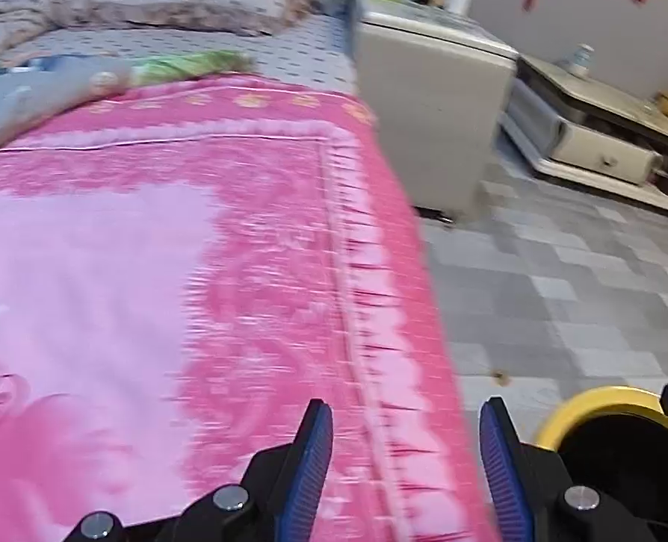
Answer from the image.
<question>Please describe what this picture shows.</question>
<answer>The picture shows a bed with a pink patterned cover, a pale cabinet-like object beside it, a low unit with drawers against the wall, a dark round container with a yellow rim on a grey floor, and two black and blue gripper fingers in the foreground.</answer>
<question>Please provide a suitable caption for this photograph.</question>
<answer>A gripper is held above the edge of a bed in a room with a grey patterned floor.</answer>
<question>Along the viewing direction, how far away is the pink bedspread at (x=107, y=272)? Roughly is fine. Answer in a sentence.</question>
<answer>It's 37 centimeters away.</answer>
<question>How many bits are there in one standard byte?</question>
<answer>Eight bits</answer>
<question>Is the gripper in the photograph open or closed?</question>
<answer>The gripper is open, with its two fingers apart.</answer>
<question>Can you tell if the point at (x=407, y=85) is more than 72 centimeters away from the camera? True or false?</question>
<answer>true</answer>
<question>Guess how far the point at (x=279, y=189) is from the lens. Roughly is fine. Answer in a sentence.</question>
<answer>That's 48 centimeters.</answer>
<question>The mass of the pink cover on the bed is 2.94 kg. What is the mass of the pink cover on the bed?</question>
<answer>The mass of the pink cover is 2.94 kg.</answer>
